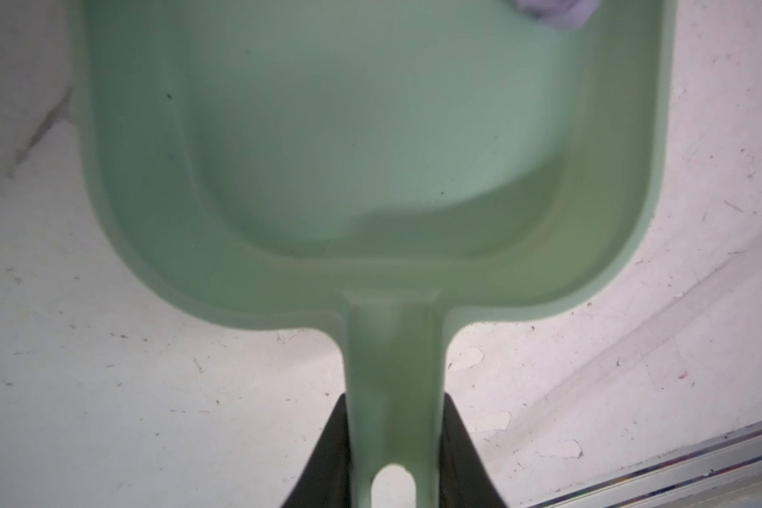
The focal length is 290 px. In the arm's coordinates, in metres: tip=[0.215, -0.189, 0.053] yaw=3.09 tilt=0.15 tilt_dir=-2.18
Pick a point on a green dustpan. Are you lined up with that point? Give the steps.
Green dustpan: at (370, 148)
Going straight down, the gripper lands at: (394, 414)
Gap right in the picture ≈ -0.006 m
Gap up in the picture ≈ 0.076 m
Picture right, in the arm's axes = (cos(yaw), sin(yaw)) = (cos(3.09), sin(3.09)) = (-0.999, 0.052)
Picture up, in the arm's axes = (-sin(yaw), cos(yaw)) = (-0.052, -0.999)
Move = gap right · picture right + gap up · picture up = -0.006 · (-0.999, 0.052) + 0.076 · (-0.052, -0.999) = (0.002, -0.076) m
Target = tip + move = (0.215, -0.189) + (0.002, -0.076) = (0.217, -0.265) m
Length of the move = √(0.002² + (-0.076)²) = 0.076 m
Lined up (within 0.02 m)? 0.076 ≥ 0.02, so no
